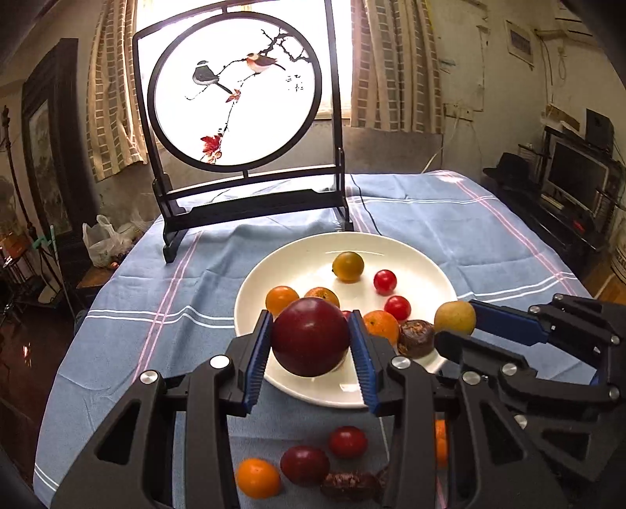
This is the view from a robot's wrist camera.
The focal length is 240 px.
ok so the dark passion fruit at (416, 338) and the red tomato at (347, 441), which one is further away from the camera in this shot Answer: the dark passion fruit
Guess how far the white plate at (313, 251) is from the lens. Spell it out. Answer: thirty-five centimetres
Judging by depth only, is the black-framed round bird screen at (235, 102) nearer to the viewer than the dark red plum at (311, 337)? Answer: nope
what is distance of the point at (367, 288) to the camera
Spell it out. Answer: thirty centimetres
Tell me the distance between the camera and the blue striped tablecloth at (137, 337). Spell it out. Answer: twenty-five centimetres
